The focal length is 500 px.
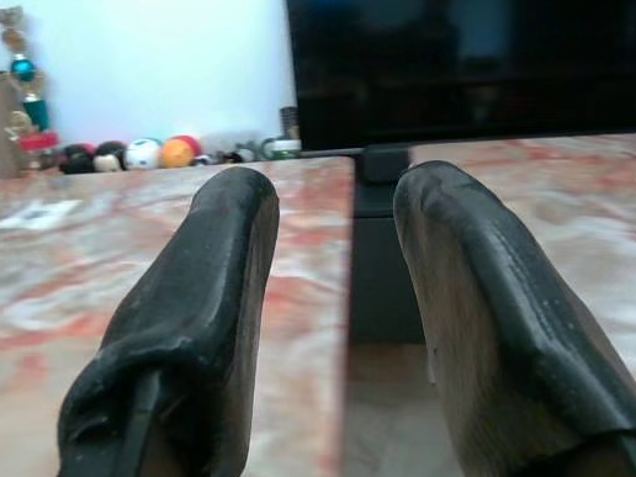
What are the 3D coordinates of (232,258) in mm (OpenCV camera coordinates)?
(-11, 3, 66)

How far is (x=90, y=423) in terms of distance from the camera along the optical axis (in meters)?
0.067

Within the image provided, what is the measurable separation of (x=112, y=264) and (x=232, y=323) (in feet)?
1.580

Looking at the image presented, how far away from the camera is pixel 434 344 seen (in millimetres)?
84

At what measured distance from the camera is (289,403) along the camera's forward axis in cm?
29.7

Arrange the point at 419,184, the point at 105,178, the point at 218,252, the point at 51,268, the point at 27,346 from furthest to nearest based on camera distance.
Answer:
the point at 105,178 > the point at 51,268 > the point at 27,346 > the point at 419,184 > the point at 218,252

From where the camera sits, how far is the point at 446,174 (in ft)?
0.294

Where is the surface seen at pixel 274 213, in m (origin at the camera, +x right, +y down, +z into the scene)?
(-0.008, -0.005, 0.095)

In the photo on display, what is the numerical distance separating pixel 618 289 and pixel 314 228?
287mm

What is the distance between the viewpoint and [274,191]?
0.315 feet

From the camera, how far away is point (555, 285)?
63 mm

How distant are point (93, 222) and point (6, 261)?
0.386 feet

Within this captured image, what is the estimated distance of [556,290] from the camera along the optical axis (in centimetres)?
6.3

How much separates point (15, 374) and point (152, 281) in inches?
13.86

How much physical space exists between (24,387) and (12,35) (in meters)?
1.097

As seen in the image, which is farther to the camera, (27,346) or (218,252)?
(27,346)

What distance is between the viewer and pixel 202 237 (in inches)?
2.70

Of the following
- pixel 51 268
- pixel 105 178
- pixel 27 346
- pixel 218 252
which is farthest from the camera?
pixel 105 178

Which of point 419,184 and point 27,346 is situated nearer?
point 419,184

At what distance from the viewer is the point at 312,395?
302 millimetres

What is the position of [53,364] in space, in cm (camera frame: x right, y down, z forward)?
(-18.7, 8.9, 35.3)

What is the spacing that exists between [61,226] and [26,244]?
0.058m

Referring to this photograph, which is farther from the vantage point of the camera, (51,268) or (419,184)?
(51,268)
